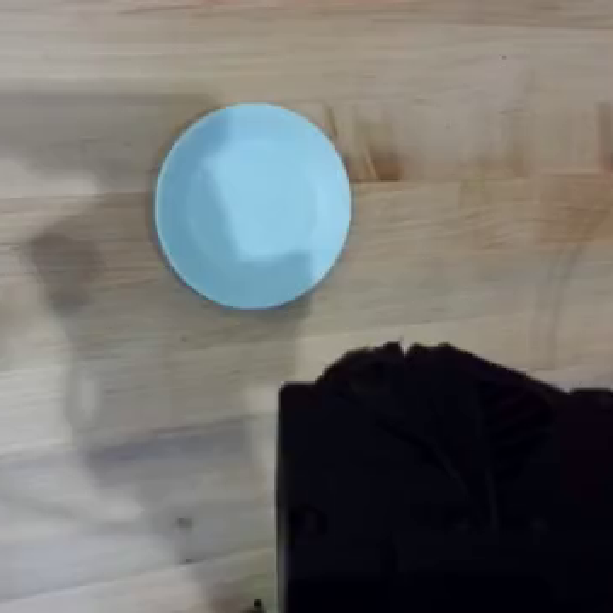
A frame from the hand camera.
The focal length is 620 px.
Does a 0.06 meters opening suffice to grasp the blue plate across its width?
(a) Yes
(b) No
(b) No
